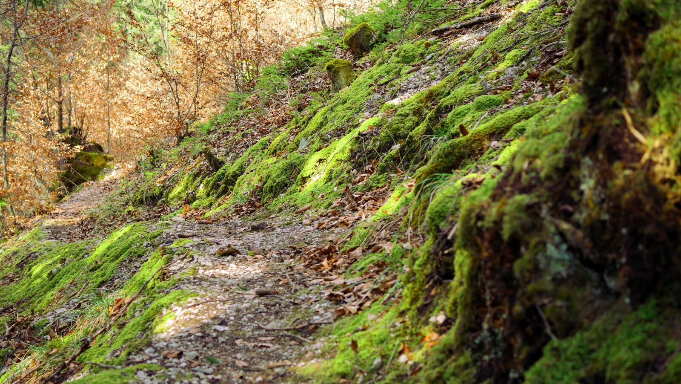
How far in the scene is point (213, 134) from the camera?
486 inches

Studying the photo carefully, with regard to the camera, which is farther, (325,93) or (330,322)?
(325,93)

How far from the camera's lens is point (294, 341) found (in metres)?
3.10

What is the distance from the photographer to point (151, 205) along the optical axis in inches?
439

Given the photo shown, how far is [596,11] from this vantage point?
5.78 ft

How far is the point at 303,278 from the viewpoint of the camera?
4.08 m

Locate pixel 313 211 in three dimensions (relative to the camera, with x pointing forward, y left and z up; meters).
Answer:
(5.98, 0.37, -0.26)

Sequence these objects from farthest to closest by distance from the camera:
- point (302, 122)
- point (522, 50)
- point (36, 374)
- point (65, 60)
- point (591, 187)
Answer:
1. point (65, 60)
2. point (302, 122)
3. point (522, 50)
4. point (36, 374)
5. point (591, 187)

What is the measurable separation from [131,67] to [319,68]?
55.4 ft

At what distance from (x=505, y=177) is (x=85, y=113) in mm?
22308

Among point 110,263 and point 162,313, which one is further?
point 110,263

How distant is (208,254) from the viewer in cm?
475

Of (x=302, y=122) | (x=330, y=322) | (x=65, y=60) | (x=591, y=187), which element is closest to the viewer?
(x=591, y=187)

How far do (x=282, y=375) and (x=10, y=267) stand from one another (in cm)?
909

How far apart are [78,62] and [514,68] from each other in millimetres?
19753

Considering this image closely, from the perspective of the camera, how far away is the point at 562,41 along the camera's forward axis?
15.5 ft

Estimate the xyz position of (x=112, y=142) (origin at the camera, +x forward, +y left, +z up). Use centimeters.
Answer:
(2175, 1126, 246)

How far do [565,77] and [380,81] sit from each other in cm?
421

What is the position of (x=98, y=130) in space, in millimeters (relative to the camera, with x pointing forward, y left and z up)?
(21422, 11778, 2983)

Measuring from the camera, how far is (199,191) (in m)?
9.75

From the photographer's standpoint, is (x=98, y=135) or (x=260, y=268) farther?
(x=98, y=135)

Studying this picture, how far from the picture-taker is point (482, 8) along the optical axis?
7.94 meters

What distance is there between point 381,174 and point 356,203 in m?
0.52
